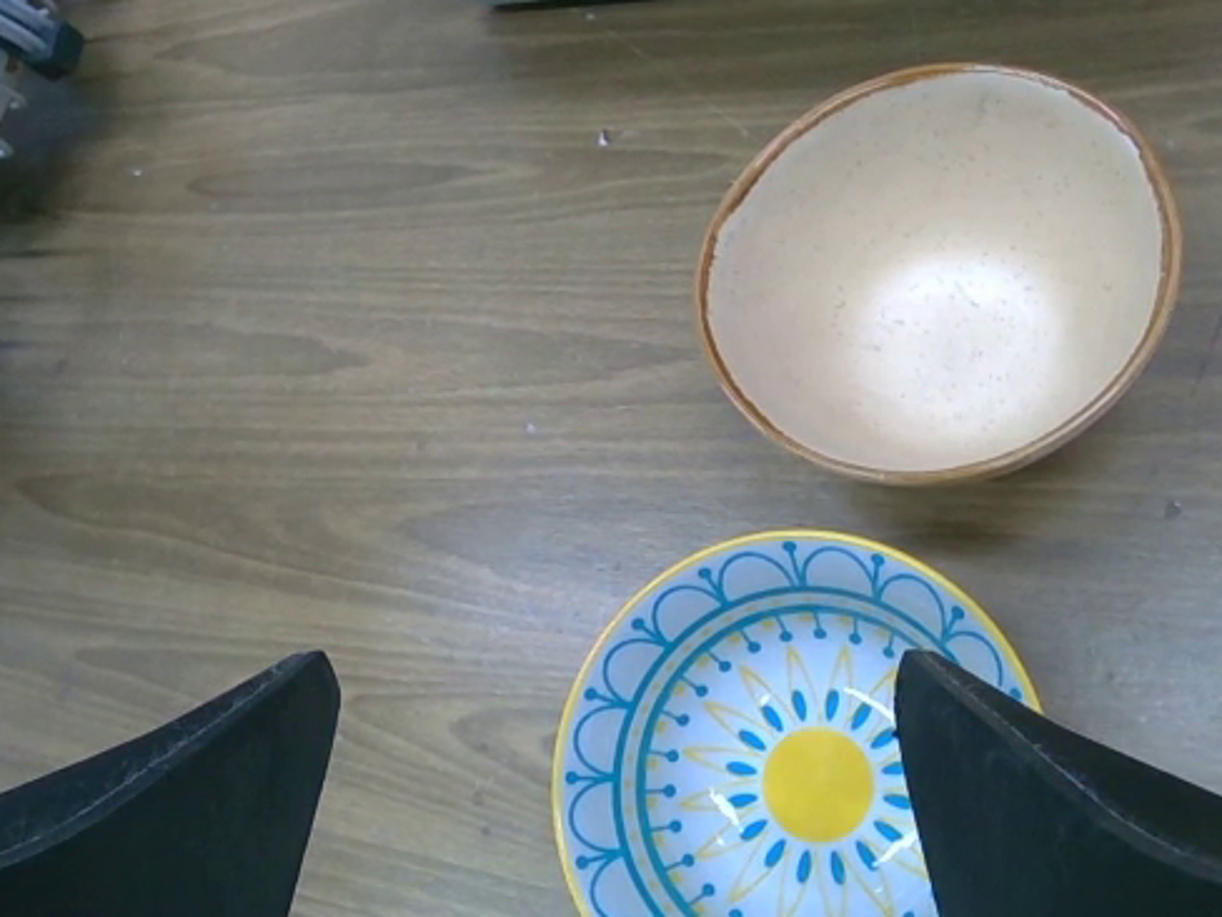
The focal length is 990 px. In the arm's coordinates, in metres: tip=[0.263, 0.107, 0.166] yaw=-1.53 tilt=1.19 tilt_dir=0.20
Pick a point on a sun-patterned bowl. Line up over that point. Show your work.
Sun-patterned bowl: at (734, 828)
Where the gripper would land: (821, 750)
Offset right in the picture ≈ -0.026 m
Offset up in the picture ≈ -0.021 m
Picture right, in the arm's axes = (cos(yaw), sin(yaw)) = (cos(-1.53), sin(-1.53)) = (0.041, -0.999)
Picture up, in the arm's axes = (-sin(yaw), cos(yaw)) = (0.999, 0.041)
Move = offset right × picture right + offset up × picture up = -0.026 × (0.041, -0.999) + (-0.021) × (0.999, 0.041) = (-0.022, 0.025) m
New position = tip + move = (0.263, 0.107) + (-0.022, 0.025) = (0.241, 0.132) m
Distance to move = √((-0.022)² + 0.025²) = 0.033 m
Lined up already (within 0.02 m)? 0.033 ≥ 0.02, so no
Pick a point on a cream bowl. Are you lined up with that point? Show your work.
Cream bowl: at (940, 266)
Where the gripper would land: (821, 750)
Offset right in the picture ≈ 0.047 m
Offset up in the picture ≈ 0.138 m
Picture right, in the arm's axes = (cos(yaw), sin(yaw)) = (cos(-1.53), sin(-1.53)) = (0.041, -0.999)
Picture up, in the arm's axes = (-sin(yaw), cos(yaw)) = (0.999, 0.041)
Move = offset right × picture right + offset up × picture up = 0.047 × (0.041, -0.999) + 0.138 × (0.999, 0.041) = (0.140, -0.041) m
New position = tip + move = (0.263, 0.107) + (0.140, -0.041) = (0.403, 0.066) m
Distance to move = √(0.140² + (-0.041)²) = 0.146 m
Lined up (within 0.02 m)? 0.146 ≥ 0.02, so no
